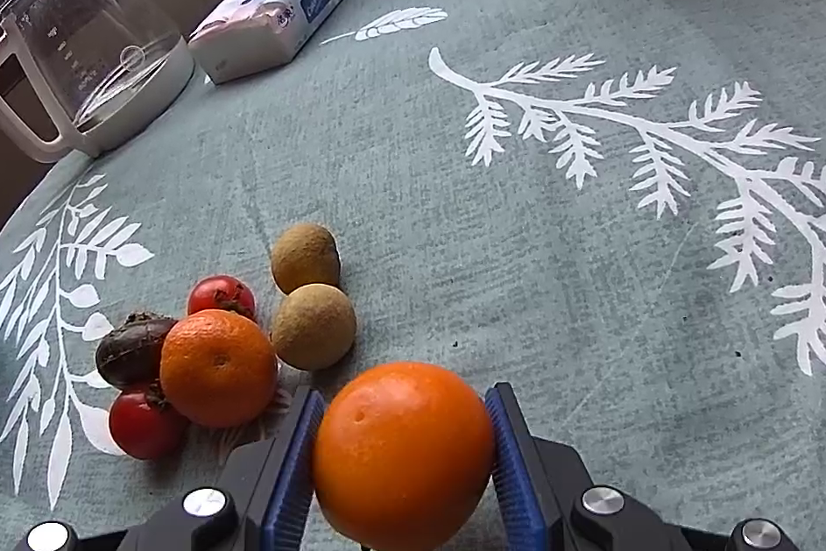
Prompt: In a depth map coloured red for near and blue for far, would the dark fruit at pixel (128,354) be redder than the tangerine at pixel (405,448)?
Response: no

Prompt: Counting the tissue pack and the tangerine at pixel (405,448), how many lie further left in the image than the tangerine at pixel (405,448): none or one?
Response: one

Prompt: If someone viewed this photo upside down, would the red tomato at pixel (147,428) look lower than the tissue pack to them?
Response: no

